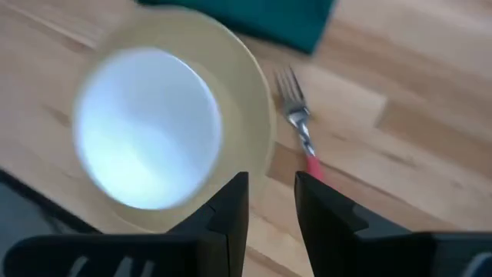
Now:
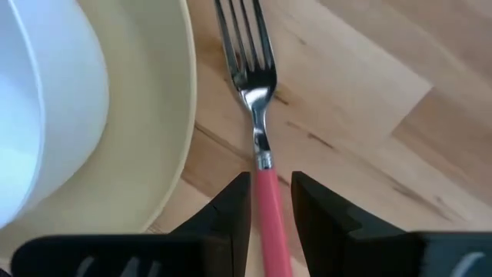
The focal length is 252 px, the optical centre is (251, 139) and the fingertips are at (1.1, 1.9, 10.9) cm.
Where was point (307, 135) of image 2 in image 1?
[331, 135]
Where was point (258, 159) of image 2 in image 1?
[306, 152]
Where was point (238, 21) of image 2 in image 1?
[286, 84]
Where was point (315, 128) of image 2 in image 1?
[334, 131]
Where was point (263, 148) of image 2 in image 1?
[309, 145]
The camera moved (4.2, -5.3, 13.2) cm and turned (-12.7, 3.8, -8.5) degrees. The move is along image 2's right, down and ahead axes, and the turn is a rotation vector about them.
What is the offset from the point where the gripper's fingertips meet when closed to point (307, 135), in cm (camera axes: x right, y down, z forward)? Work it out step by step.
Match in image 1: (331, 135)
Lens distortion: small
Corrected for the turn = (331, 135) rotated by (12.7, -3.8, 8.5) degrees = (318, 90)
Shift in y = 90 - 135 = -45 px
Pixels from centre = 90 - 139 = -49 px
Depth = (focal length · move down - pixels from centre · move ahead) / shift = (252 · (-5.3) - (-49) · 13.2) / (-45) = (-1335.6 - (-646.8)) / (-45) = -688.8 / (-45) = 15.3 cm
Right of the camera = (x - centre x) · depth / focal length = (307 - 251) · 15.3 / 252 = 3.4 cm
Down from the camera = (y - centre y) · depth / focal length = (135 - 139) · 15.3 / 252 = -0.2 cm
From the fingertips = (right, down, depth) - fingertips = (3.4, -0.2, 15.3) - (1.1, 1.9, 10.9) = (2.3, -2.1, 4.4) cm
Between the fingers? no
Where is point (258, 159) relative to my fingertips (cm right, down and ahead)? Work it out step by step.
Match in image 1: (306, 152)
Lens distortion: small
Corrected for the turn = (306, 152) rotated by (12.7, -3.8, 8.5) degrees = (291, 103)
Shift in y = 103 - 159 = -56 px
Pixels from centre = 103 - 139 = -36 px
Depth = (focal length · move down - pixels from centre · move ahead) / shift = (252 · (-5.3) - (-36) · 13.2) / (-56) = (-1335.6 - (-475.2)) / (-56) = -860.4 / (-56) = 15.4 cm
Right of the camera = (x - centre x) · depth / focal length = (258 - 251) · 15.4 / 252 = 0.4 cm
Down from the camera = (y - centre y) · depth / focal length = (159 - 139) · 15.4 / 252 = 1.2 cm
From the fingertips = (right, down, depth) - fingertips = (0.4, 1.2, 15.4) - (1.1, 1.9, 10.9) = (-0.7, -0.7, 4.5) cm
Between the fingers? no
